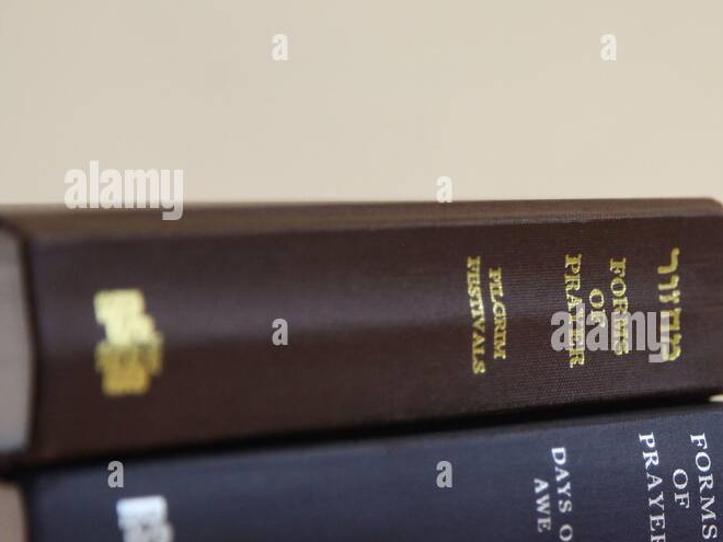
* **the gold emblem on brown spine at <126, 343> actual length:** 0.023 m
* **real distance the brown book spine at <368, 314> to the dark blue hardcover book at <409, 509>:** 0.048 m
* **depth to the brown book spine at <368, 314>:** 0.645 m
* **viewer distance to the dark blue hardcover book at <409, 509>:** 0.641 m
